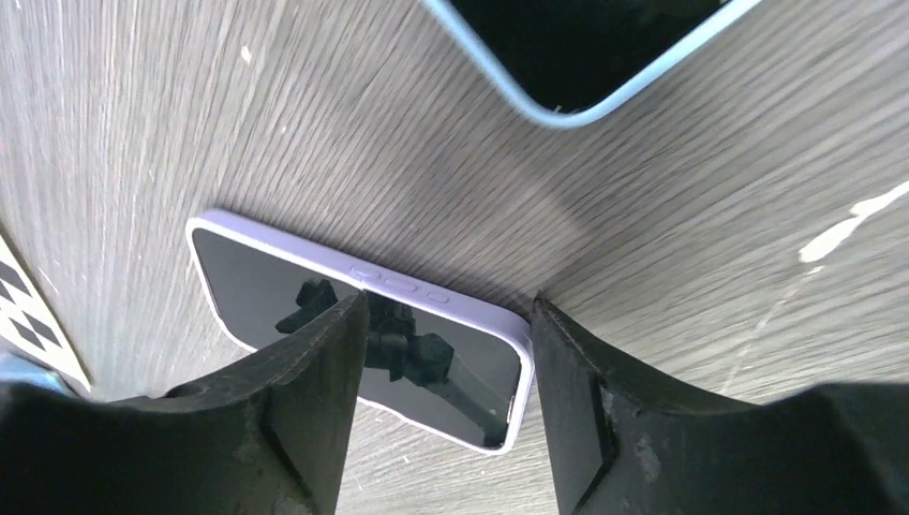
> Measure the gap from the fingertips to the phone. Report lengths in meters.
0.027m
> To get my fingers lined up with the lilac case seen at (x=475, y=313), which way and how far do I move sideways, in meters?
0.009m right
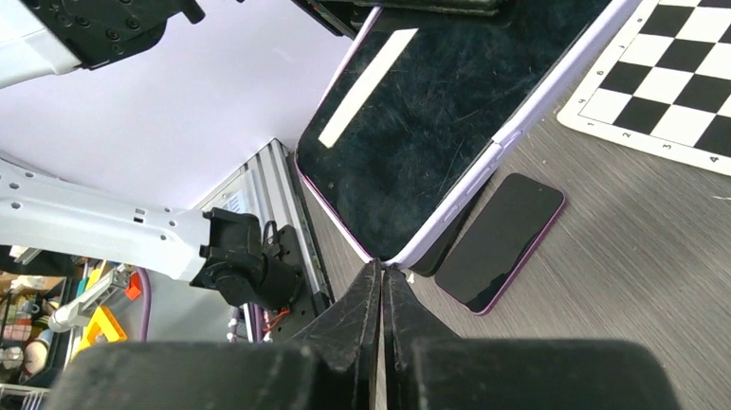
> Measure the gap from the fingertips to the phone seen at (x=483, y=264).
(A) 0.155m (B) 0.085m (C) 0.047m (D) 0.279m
D
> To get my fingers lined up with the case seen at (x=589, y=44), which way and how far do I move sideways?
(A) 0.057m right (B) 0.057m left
A
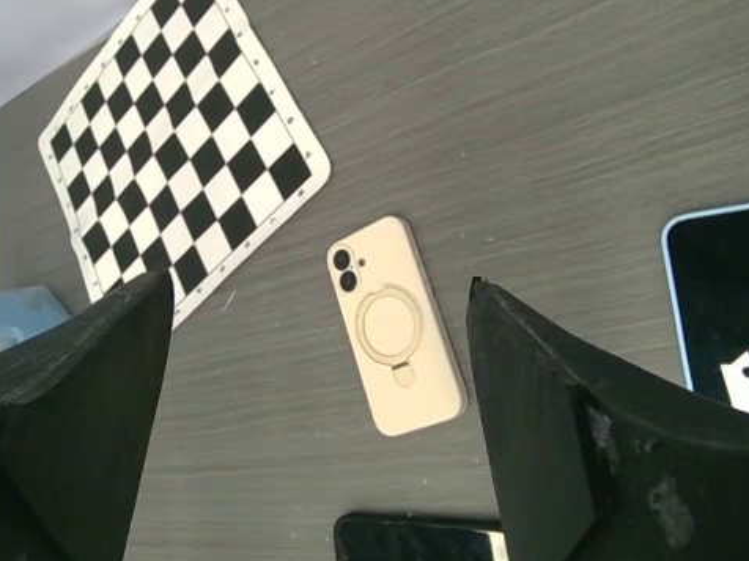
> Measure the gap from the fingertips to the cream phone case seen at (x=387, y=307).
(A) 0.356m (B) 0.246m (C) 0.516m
A
